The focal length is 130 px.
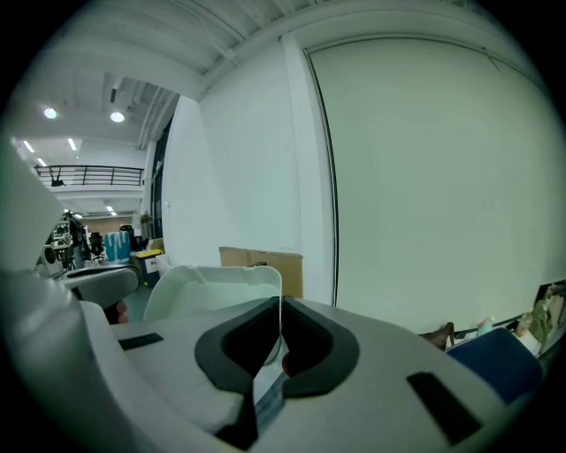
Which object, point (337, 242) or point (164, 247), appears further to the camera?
point (164, 247)

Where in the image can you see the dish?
(208, 287)

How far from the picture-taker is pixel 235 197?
799 mm

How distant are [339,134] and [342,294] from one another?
2.932ft

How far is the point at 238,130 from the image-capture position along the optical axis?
2.548ft

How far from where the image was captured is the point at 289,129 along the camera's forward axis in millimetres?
589

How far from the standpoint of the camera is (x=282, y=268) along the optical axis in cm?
59.3

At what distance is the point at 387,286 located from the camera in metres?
0.529

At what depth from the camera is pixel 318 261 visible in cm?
51.5

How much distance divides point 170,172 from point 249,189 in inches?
73.89

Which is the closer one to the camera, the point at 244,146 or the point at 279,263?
the point at 279,263

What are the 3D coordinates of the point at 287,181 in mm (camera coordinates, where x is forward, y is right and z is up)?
(608, 26, 213)

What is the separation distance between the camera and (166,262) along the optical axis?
5.509ft

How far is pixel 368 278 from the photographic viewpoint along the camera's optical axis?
1.903 feet

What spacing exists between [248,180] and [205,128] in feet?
3.088

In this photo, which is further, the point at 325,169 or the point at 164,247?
the point at 164,247

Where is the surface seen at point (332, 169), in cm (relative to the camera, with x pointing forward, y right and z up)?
(64.7, 26.8, 30.5)

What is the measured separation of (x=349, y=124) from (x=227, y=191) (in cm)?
85.9
